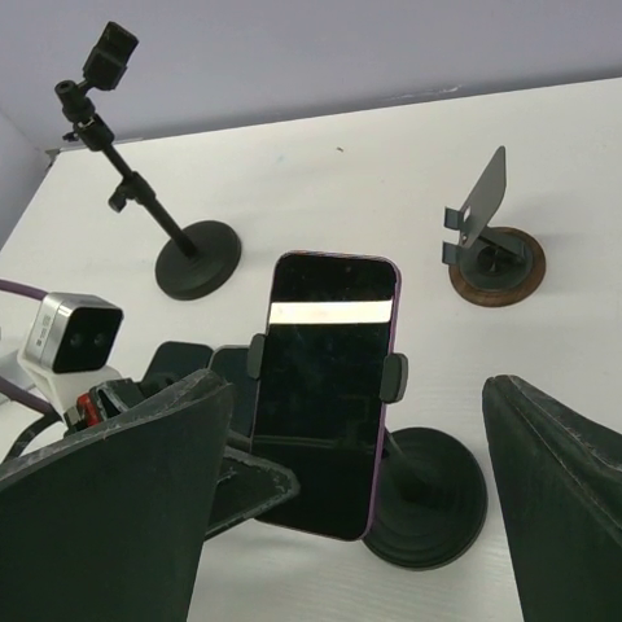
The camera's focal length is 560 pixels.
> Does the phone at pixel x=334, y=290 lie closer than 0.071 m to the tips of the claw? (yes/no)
No
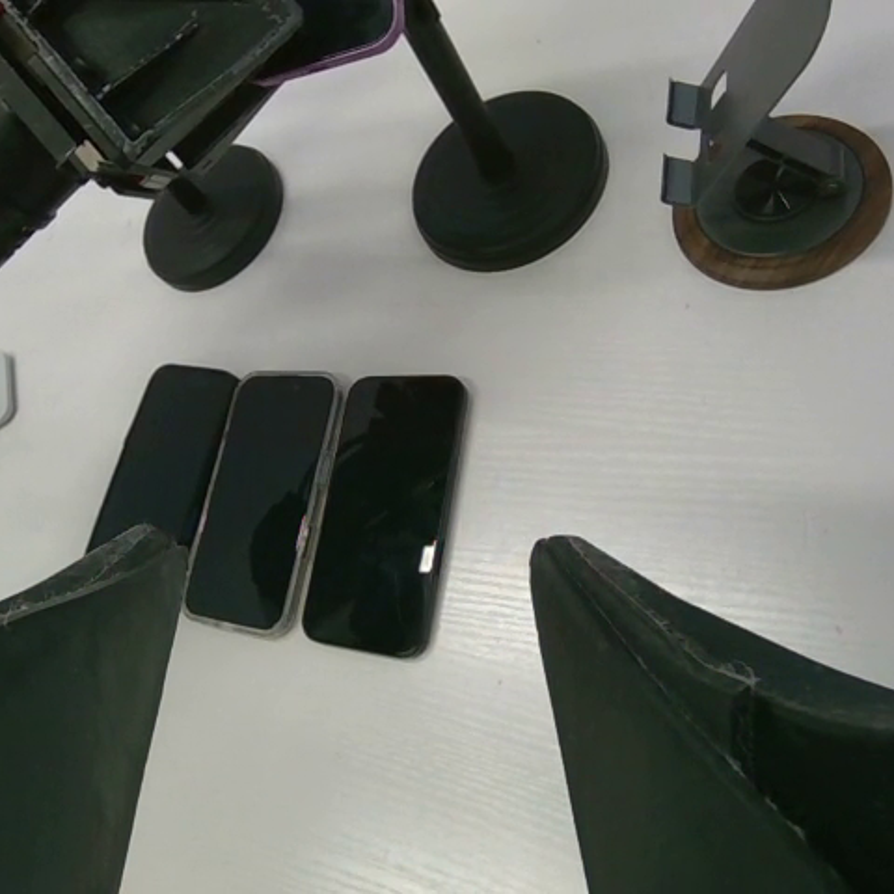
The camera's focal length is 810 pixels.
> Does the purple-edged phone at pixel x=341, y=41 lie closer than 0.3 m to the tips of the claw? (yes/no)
Yes
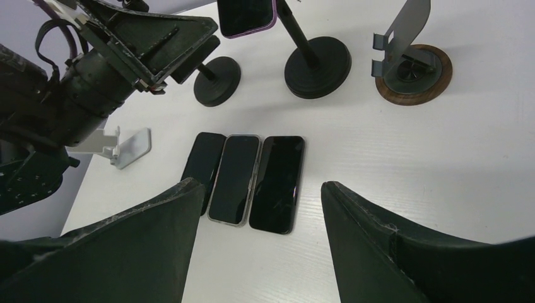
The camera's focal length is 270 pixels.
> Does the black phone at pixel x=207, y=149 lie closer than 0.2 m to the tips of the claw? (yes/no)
No
